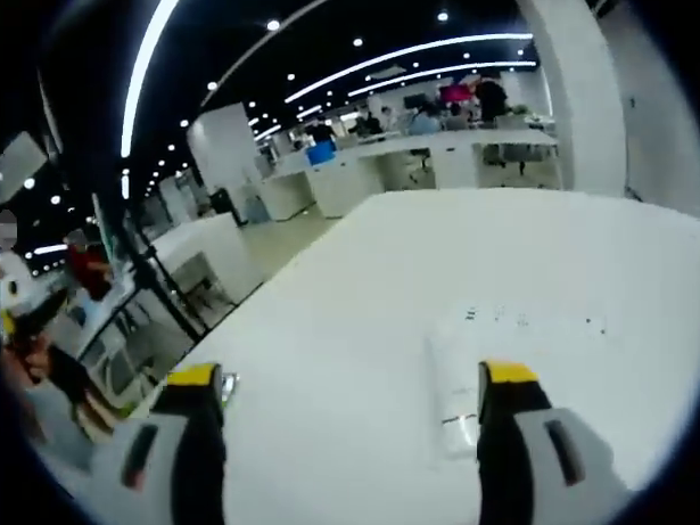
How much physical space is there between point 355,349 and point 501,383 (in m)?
0.275

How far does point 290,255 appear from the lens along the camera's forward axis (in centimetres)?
246.2

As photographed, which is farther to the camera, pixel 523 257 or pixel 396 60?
pixel 396 60

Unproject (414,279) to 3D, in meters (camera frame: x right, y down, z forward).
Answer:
(0.119, 0.031, 0.428)

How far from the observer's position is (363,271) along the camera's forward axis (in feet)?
1.643

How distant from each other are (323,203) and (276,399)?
2833mm

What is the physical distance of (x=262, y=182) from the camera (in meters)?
3.362

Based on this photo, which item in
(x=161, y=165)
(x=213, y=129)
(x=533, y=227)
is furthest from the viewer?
(x=161, y=165)

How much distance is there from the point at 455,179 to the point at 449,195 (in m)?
1.373

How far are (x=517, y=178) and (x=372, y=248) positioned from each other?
2.844m

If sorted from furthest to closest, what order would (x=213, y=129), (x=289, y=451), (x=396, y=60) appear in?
(x=396, y=60)
(x=213, y=129)
(x=289, y=451)

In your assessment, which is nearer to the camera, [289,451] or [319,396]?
[289,451]

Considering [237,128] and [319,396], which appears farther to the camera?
[237,128]

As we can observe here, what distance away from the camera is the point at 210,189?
13.160 ft

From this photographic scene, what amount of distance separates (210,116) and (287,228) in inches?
109.98

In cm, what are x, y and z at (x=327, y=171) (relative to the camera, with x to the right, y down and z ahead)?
(-26.3, -104.9, 260.3)

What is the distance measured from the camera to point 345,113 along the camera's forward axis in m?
5.218

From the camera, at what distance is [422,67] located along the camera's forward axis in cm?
417.4

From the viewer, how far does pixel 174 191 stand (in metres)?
4.065

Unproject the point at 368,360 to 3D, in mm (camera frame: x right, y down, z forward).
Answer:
(25, 135, 310)

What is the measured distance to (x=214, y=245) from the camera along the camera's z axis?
5.546 ft

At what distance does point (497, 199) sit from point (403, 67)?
236.04 inches

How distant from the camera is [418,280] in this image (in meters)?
0.422
